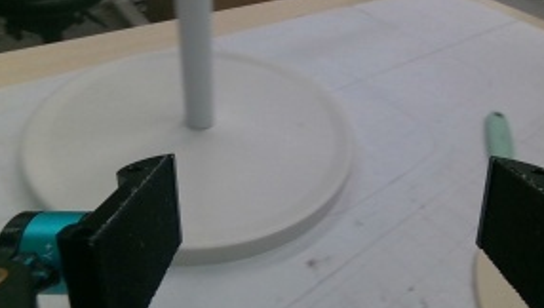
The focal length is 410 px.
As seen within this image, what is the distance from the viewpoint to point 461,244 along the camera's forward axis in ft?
0.769

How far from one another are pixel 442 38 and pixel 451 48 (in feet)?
0.079

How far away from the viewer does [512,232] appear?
9.0 centimetres

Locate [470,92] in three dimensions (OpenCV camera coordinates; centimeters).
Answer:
(19.7, -6.1, 40.0)

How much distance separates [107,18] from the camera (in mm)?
1700

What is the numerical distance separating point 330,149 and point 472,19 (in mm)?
433

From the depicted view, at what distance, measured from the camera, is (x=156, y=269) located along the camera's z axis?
0.293ft

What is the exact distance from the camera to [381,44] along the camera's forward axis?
1.535 ft

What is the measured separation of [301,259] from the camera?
0.214 m

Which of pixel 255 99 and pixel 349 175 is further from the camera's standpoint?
pixel 255 99

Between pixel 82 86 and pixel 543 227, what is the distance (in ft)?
0.979

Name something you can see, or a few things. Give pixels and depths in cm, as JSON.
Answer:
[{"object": "spatula", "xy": [497, 134], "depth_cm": 32.6}]

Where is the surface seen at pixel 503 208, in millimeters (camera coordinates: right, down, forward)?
(54, 13, 93)

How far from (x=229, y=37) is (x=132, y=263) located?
38.7 centimetres

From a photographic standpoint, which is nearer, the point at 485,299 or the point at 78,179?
the point at 485,299

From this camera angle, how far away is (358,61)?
42.2 centimetres

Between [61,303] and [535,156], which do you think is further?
[535,156]

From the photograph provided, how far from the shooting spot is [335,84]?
14.75 inches
